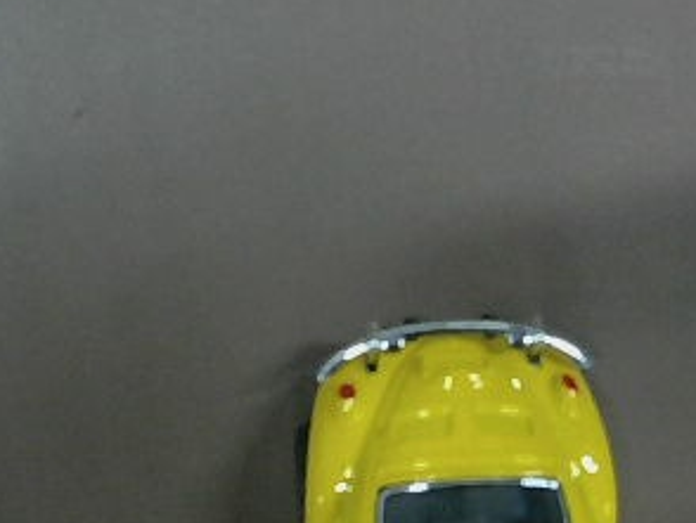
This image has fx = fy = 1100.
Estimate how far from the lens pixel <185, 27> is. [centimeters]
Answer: 17.2
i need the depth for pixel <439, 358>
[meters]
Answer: 0.162
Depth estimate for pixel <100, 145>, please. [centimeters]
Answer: 17.4
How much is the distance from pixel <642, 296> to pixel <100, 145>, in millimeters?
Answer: 91
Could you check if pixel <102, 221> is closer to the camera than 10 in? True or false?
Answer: true
